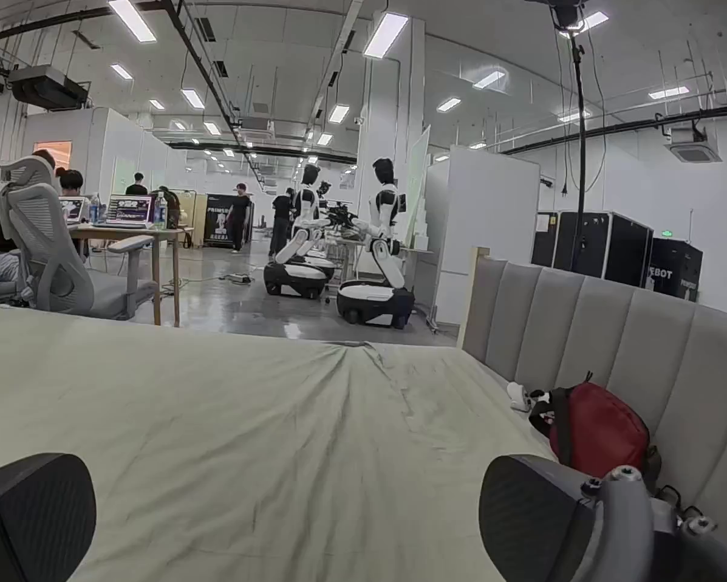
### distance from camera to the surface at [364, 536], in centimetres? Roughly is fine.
39

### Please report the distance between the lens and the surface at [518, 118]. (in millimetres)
7218

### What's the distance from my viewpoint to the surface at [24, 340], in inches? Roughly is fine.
25

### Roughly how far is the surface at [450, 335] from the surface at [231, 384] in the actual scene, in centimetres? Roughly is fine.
275

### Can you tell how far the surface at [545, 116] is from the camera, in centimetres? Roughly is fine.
699

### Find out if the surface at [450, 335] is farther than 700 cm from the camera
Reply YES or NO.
NO

